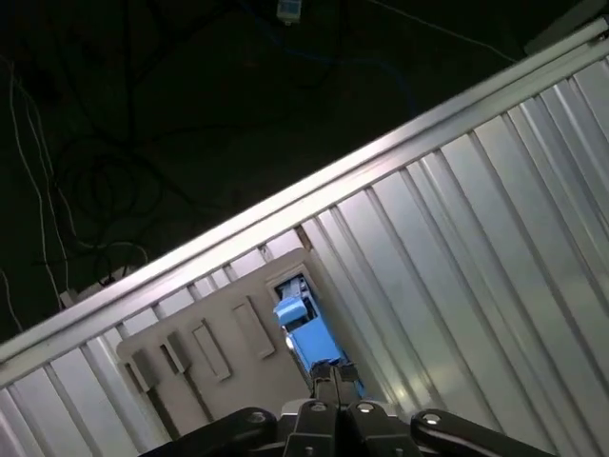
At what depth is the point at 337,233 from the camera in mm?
374

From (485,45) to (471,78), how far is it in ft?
0.405

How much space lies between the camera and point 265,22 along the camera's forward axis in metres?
1.195

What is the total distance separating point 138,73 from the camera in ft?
3.867

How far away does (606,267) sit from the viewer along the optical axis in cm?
38.4

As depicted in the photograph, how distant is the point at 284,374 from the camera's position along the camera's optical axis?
0.361 meters

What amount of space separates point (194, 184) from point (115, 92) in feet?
1.252

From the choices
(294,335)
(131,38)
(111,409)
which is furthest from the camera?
(131,38)

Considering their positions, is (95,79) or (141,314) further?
(95,79)

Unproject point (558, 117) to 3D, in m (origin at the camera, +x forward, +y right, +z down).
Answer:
(0.383, 0.261, -0.119)

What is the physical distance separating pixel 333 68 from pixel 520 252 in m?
1.002

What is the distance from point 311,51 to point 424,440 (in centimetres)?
127.0

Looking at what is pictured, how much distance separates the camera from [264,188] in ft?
3.921

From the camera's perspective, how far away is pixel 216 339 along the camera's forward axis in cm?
35.9

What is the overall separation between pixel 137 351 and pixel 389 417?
1.001 ft

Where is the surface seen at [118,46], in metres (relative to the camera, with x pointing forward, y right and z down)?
(1.173, -0.586, -0.589)

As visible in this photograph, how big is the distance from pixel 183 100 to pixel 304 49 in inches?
16.50

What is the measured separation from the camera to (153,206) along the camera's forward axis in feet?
3.888

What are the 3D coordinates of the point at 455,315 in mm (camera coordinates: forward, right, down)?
(378, 152, 83)

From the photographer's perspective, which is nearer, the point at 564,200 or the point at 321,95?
the point at 564,200

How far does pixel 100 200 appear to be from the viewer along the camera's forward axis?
3.881 feet

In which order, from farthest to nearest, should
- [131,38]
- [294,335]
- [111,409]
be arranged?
[131,38], [111,409], [294,335]
